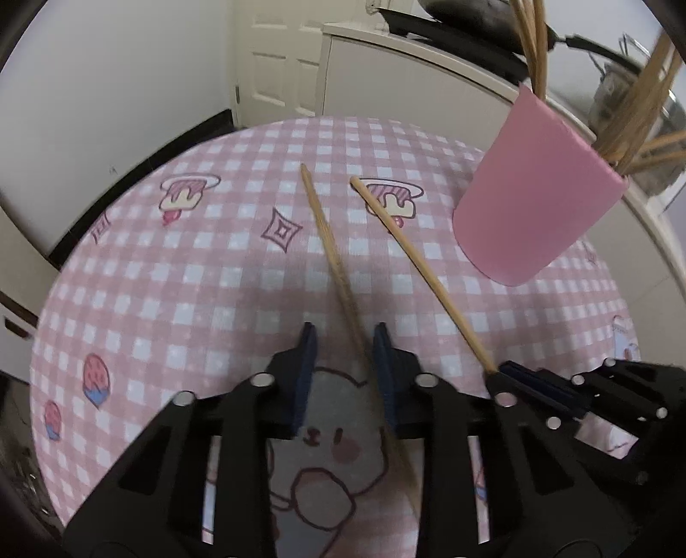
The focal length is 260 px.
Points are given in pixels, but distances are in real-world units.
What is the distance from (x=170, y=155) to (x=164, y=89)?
40.0cm

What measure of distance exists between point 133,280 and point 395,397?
0.521 feet

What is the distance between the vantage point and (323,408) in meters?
0.109

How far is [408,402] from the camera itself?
72 millimetres

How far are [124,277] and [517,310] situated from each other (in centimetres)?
25.8

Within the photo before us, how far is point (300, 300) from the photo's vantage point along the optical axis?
136 mm

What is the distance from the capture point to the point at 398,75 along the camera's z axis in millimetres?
328

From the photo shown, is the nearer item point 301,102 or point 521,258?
point 521,258

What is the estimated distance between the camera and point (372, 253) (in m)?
0.156

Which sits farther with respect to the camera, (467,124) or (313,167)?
(467,124)

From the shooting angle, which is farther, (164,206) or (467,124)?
(467,124)

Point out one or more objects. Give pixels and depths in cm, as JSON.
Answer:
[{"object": "pink cup", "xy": [536, 202], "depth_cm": 10.6}, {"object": "white door", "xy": [279, 60], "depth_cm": 92.0}, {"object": "round table", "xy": [129, 275], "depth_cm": 12.6}, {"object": "white counter", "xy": [429, 73], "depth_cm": 30.1}]

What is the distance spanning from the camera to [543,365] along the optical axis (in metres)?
0.129

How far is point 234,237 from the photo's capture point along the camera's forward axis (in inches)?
5.92

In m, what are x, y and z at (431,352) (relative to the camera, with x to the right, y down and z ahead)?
(0.045, 0.046, 0.129)

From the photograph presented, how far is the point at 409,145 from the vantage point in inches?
8.80

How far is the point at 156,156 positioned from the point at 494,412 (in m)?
1.599

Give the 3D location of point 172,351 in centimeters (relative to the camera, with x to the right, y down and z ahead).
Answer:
(-8.9, 4.5, 11.0)
